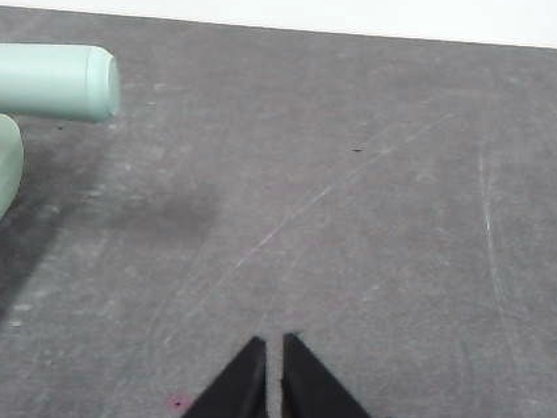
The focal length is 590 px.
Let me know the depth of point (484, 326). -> 30.4 centimeters.
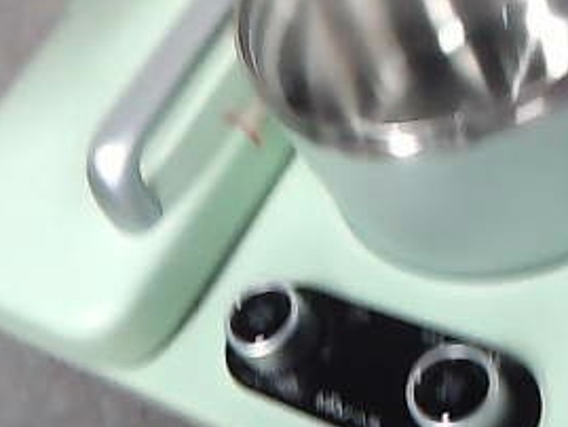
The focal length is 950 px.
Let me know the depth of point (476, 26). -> 31.9 centimeters.
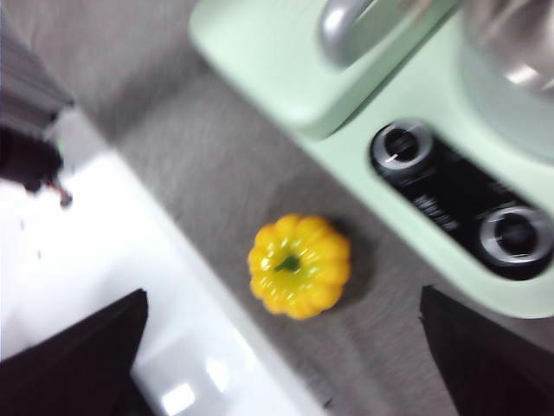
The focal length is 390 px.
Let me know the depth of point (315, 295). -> 28.2 centimeters.
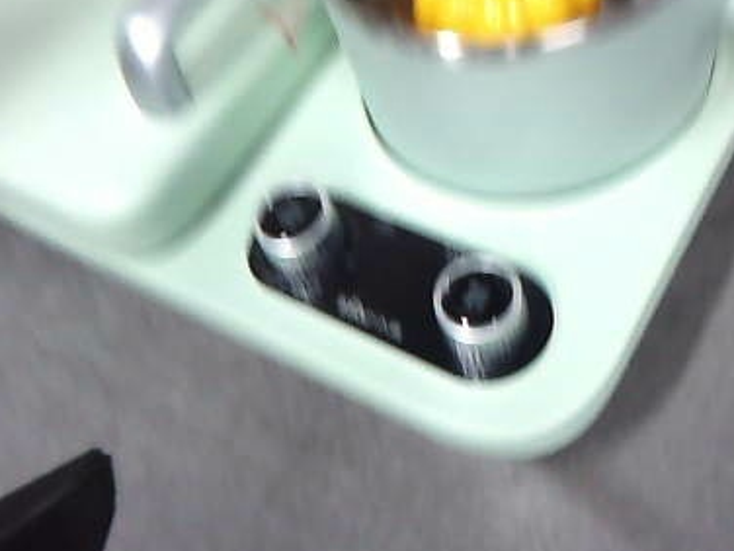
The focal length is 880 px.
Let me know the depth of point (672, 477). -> 33.5 centimeters.
